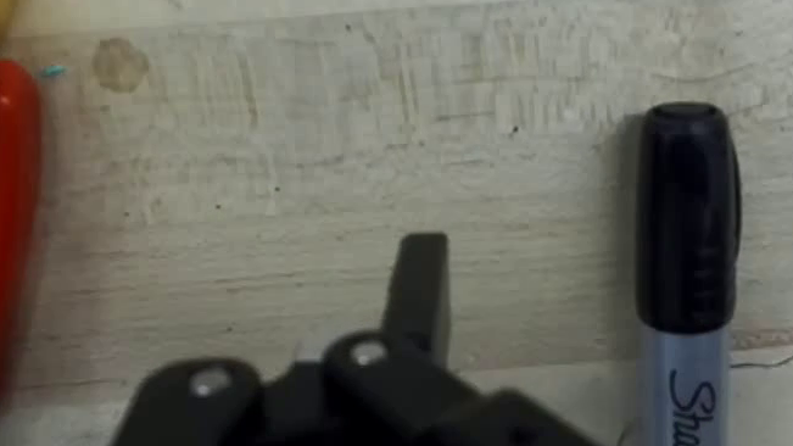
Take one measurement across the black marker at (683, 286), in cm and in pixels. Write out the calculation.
True span: about 2.2 cm
Endpoints: (636, 286), (735, 286)
Span in the image = 735 - 636 = 99 px
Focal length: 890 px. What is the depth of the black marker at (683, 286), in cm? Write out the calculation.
Depth = focal length * true span / span in the image = 890 * 2.2 / 99 = 19.8 cm
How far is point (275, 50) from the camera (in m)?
0.20
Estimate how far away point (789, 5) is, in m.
0.20
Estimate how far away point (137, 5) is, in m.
0.20
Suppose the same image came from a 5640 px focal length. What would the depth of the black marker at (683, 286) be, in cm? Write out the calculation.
Depth = focal length * true span / span in the image = 5640 * 2.2 / 99 = 125.3 cm
